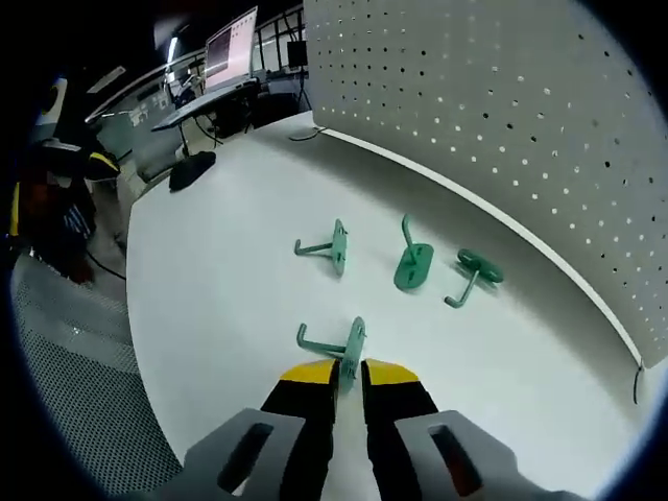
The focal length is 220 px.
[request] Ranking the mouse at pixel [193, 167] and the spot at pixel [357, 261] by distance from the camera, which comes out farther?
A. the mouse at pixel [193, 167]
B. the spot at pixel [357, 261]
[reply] A
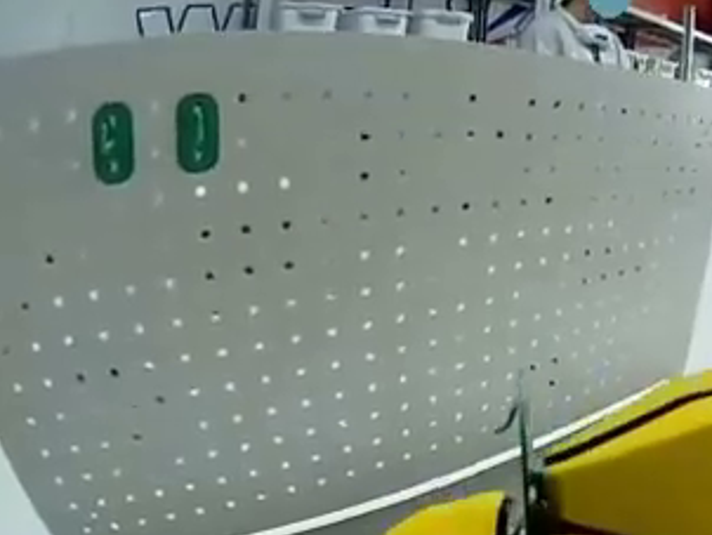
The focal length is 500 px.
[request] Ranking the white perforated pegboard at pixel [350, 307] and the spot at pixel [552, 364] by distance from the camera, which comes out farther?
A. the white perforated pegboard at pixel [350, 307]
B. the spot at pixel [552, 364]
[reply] B
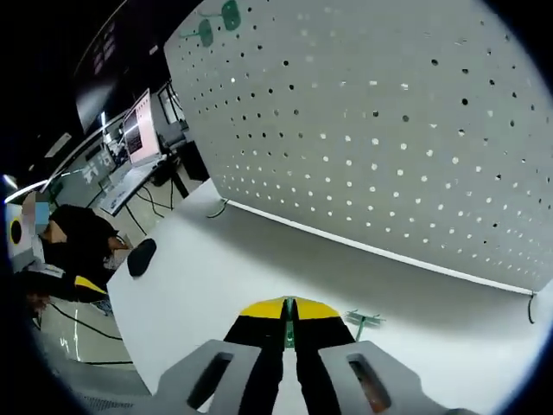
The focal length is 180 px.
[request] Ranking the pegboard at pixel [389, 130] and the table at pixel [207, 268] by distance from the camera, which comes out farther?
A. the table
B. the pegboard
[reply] A
